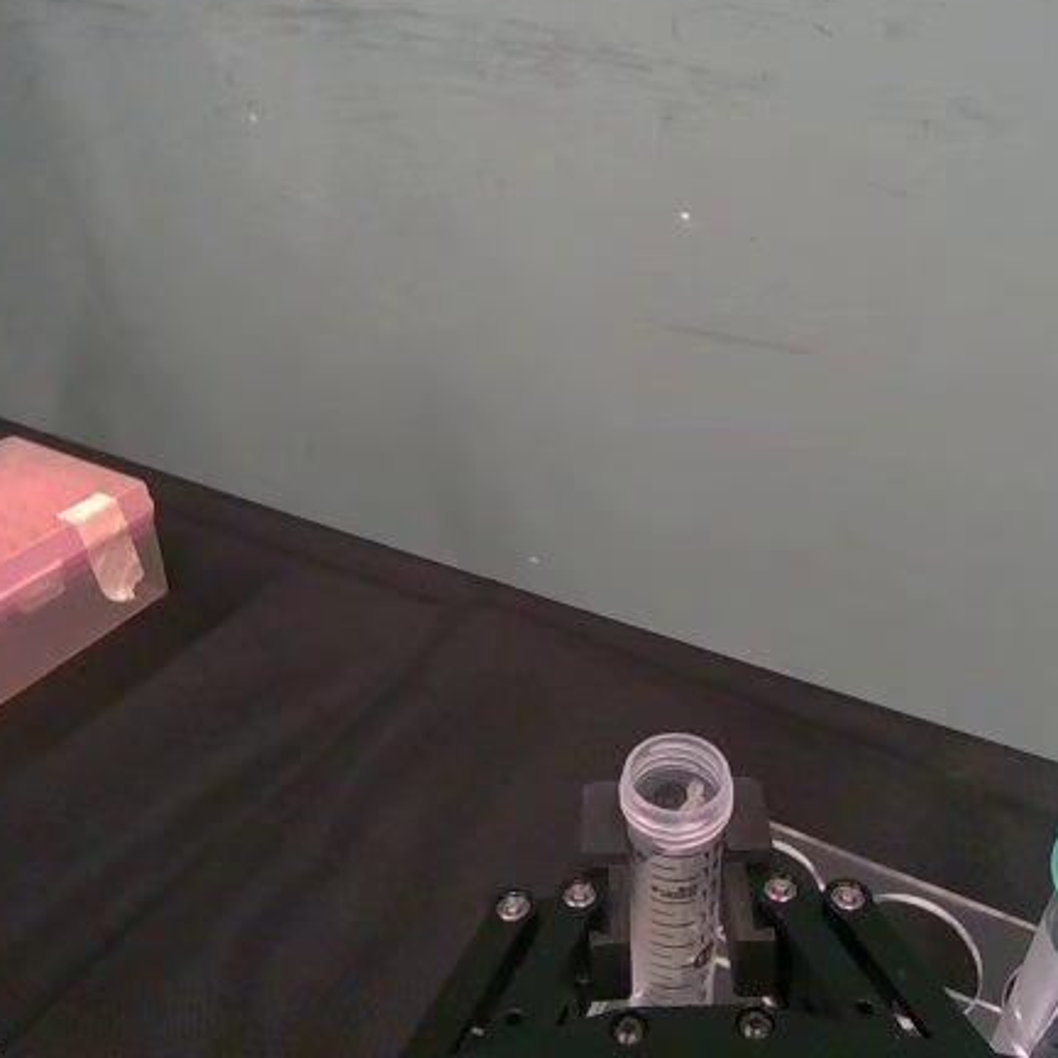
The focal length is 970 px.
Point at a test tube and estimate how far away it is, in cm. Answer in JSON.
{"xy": [678, 795], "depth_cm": 14.9}
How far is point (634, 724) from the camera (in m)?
0.36
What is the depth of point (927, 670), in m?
0.77
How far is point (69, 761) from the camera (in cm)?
33.1
